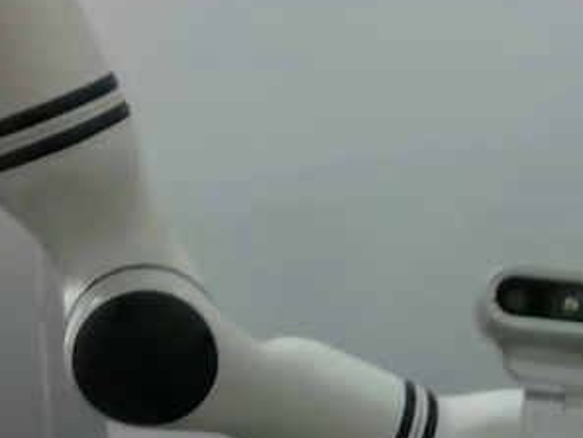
The estimated depth of the spot at (x=303, y=28) from the camera is seventy-eight centimetres.
The estimated depth of the spot at (x=303, y=215) from the camera is seventy-nine centimetres.
The estimated depth of the spot at (x=338, y=167) from the camera is seventy-eight centimetres.
The estimated depth of the spot at (x=211, y=30) from the camera is seventy-nine centimetres.
